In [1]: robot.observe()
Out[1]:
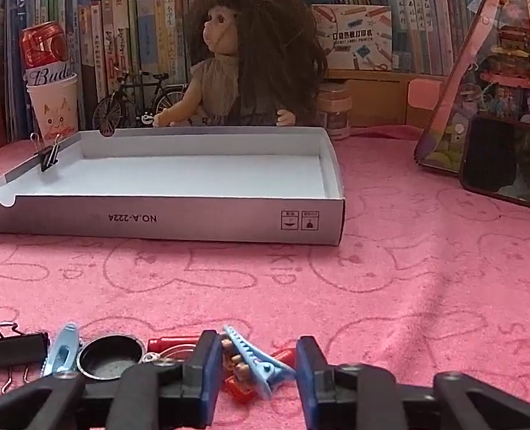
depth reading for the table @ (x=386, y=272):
30 centimeters.
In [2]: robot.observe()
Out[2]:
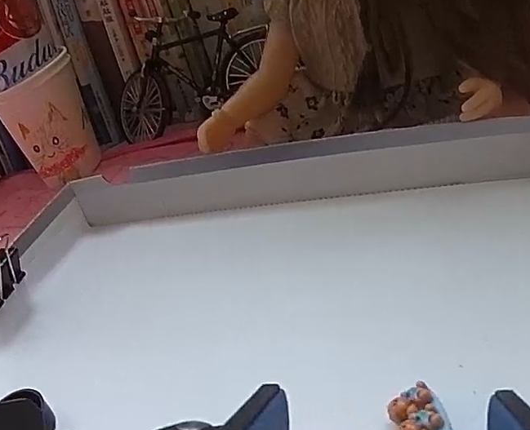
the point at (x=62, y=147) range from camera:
48 centimeters.
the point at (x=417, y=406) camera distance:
18 centimeters.
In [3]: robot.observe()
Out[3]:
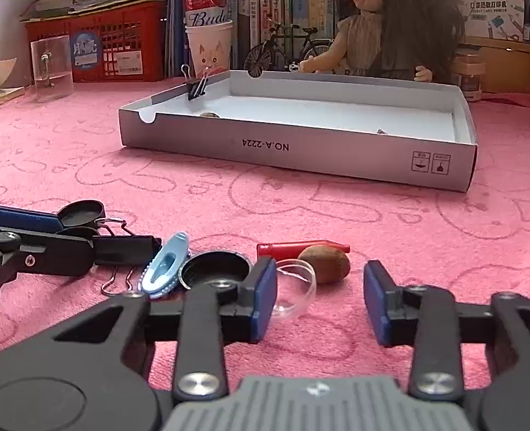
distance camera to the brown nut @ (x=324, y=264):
19 centimeters.
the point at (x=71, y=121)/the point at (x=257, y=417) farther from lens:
The point at (x=71, y=121).
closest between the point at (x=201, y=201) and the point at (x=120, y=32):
The point at (x=201, y=201).
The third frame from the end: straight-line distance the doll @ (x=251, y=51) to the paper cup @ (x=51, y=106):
30 centimeters.
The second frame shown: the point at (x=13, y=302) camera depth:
33 centimeters.
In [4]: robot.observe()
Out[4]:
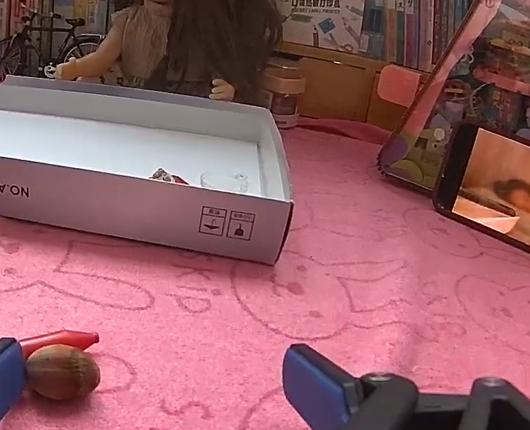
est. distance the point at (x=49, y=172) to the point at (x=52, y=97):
24 centimeters.
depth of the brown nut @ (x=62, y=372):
15 centimeters.
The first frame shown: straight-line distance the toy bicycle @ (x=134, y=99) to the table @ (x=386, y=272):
52 centimeters.
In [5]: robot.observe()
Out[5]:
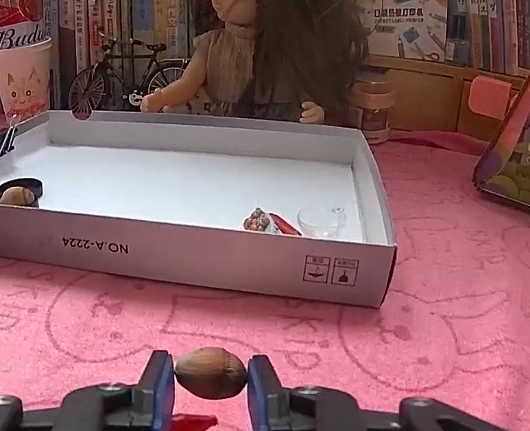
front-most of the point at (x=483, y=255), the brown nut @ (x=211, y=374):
The brown nut @ (x=211, y=374).
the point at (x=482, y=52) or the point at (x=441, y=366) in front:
The point at (x=441, y=366).
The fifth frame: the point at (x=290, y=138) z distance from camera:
46 centimeters.
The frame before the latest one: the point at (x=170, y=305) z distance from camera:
22 centimeters.
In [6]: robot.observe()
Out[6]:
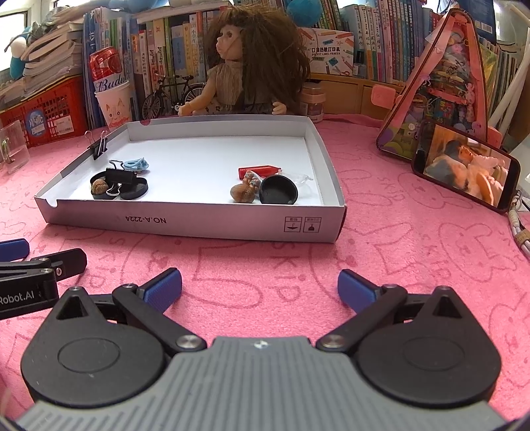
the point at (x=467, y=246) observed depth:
18 centimeters.
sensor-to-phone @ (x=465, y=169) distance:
24 centimeters.
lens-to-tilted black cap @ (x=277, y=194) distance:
22 centimeters.
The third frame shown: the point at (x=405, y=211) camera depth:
25 centimeters.
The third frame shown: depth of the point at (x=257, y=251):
20 centimeters.
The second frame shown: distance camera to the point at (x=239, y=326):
26 centimeters.
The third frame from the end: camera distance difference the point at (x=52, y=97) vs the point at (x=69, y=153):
8 centimeters.
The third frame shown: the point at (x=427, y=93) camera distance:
44 centimeters.
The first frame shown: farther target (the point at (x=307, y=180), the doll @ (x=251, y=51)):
The doll @ (x=251, y=51).
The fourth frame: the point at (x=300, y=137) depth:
54 centimeters.
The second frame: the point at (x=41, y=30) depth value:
45 centimeters.
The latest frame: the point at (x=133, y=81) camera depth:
45 centimeters.
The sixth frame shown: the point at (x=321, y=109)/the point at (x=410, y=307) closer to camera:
The point at (x=410, y=307).
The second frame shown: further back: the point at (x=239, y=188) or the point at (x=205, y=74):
The point at (x=205, y=74).
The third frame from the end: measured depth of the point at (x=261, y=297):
24 centimeters.
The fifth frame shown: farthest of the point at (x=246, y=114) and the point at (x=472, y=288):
The point at (x=246, y=114).
